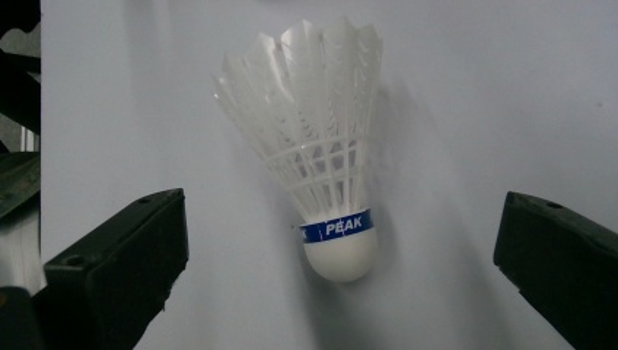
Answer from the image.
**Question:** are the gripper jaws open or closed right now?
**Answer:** The jaws are open, with a wide gap between them.

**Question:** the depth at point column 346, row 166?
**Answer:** 4.5 inches.

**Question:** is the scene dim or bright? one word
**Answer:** Dim

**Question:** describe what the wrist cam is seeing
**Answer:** A white shuttlecock with a blue PEAK band lies on a plain pale surface. Two black gripper jaws come in from the left and right edges. Some dark, cluttered items are partly visible past the edge of the surface on the left.

